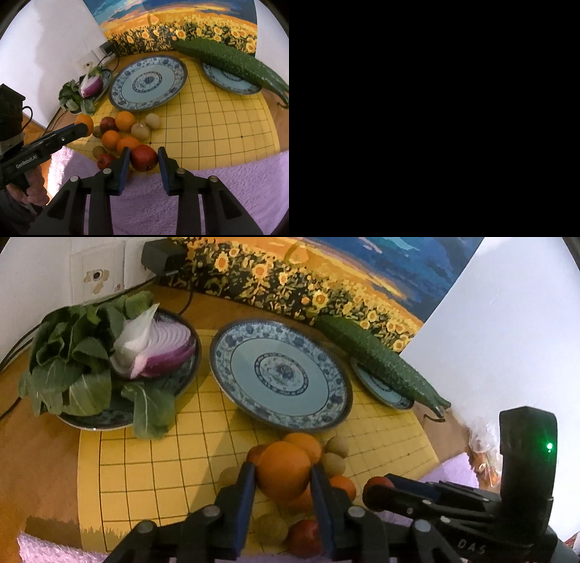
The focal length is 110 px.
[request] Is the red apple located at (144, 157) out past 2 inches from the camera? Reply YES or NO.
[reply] YES
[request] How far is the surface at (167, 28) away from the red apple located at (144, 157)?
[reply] 12.7 inches
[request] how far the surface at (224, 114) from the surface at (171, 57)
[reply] 6.9 inches
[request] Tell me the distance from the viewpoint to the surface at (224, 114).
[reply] 5.6 inches
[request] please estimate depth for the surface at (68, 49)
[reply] 11.1 inches
